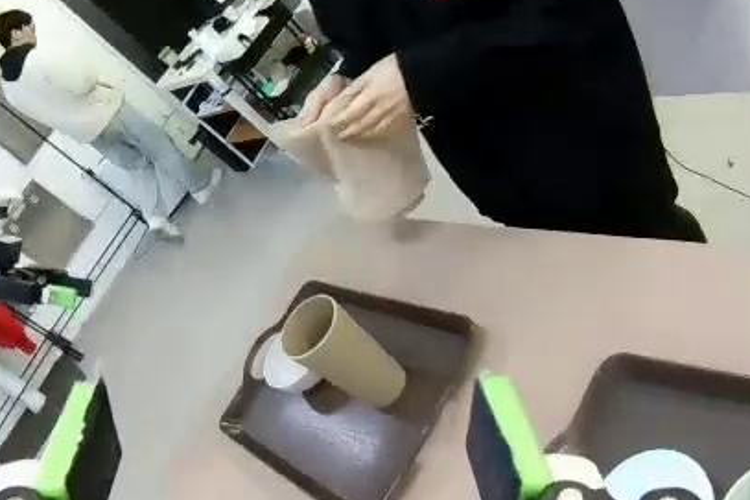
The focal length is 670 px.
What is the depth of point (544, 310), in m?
0.73
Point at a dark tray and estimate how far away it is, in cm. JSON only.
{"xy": [349, 451], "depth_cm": 80.9}
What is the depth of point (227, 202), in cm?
380.3
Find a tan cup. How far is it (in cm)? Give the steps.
Location: (323, 336)
Edge pixels: (294, 310), (389, 405)
Apparent size = √((389 − 294)² + (405 − 310)²) = 134 px
Real size ≈ 16.9 cm
Distance = focal length × real size ÷ apparent size = 670 × 16.9 ÷ 134 = 84.5 cm
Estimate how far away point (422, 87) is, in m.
0.73
